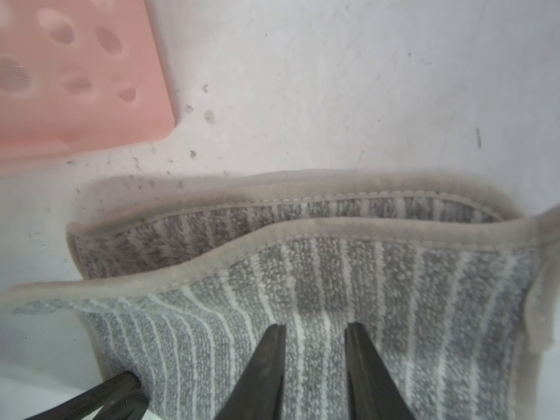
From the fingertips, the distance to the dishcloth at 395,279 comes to 35 mm.
